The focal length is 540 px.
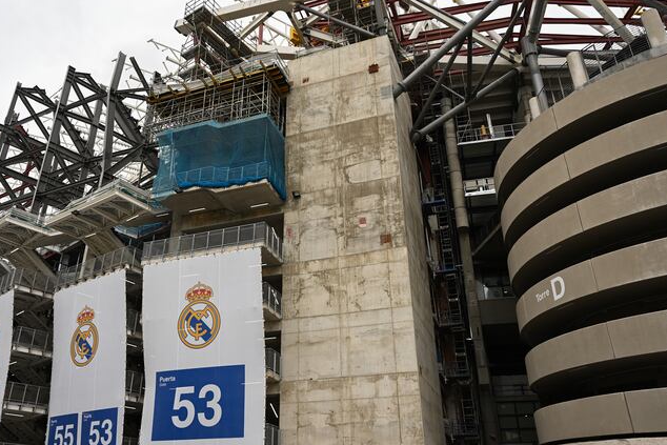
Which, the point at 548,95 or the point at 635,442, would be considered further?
the point at 548,95

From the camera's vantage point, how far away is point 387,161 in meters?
30.3

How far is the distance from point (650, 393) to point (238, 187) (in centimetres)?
2120

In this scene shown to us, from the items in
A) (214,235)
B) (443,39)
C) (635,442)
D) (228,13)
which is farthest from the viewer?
(443,39)

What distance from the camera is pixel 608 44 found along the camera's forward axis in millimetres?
45048

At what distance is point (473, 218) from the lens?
44166 millimetres

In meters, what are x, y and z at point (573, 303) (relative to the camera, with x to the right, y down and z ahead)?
(10.74, 3.62, 24.68)

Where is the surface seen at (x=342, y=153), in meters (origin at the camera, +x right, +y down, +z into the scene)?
(0.51, -4.06, 31.62)

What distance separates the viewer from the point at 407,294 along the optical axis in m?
26.6

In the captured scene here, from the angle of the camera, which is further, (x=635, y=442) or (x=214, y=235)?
(x=214, y=235)

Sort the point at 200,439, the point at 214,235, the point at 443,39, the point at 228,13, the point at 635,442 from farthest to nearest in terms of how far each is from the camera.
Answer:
the point at 443,39 → the point at 228,13 → the point at 214,235 → the point at 200,439 → the point at 635,442

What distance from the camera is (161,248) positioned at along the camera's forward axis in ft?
98.2

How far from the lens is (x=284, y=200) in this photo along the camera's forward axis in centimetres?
3122

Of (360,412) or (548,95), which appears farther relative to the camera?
(548,95)

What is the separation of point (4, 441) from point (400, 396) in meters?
27.0

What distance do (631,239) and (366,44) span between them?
19.0 meters

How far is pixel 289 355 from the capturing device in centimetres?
2719

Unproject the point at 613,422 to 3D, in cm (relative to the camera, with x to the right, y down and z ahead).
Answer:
(1105, 789, 2186)

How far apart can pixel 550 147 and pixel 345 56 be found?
14.0m

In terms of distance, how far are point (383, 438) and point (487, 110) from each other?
31.2 meters

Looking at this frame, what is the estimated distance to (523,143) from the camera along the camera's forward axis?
2933 centimetres

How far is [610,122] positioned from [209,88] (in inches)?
915

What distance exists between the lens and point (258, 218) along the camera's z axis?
3185cm
